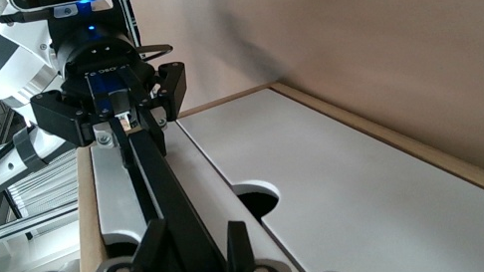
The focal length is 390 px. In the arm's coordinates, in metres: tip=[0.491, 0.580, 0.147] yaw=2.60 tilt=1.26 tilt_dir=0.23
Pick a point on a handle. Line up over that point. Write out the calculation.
Handle: pixel (155, 170)
Spot straight below the gripper: (458, 124)
Offset right in the image ≈ -0.050 m
Offset up in the image ≈ -0.010 m
Image right, in the arm's axes = (cos(yaw), sin(yaw)) = (cos(2.60), sin(2.60)) = (-0.857, 0.516)
Image up, in the arm's axes = (-sin(yaw), cos(yaw)) = (-0.516, -0.857)
Move = offset right · image right + offset up · image up = -0.050 · (-0.857, 0.516) + (-0.010) · (-0.516, -0.857) = (0.048, -0.017) m
New position = tip + move = (0.491, 0.580) + (0.048, -0.017) = (0.539, 0.563) m
Length of the move = √(0.048² + (-0.017)²) = 0.051 m
Lined up to begin with (within 0.02 m)? 0.051 ≥ 0.02, so no
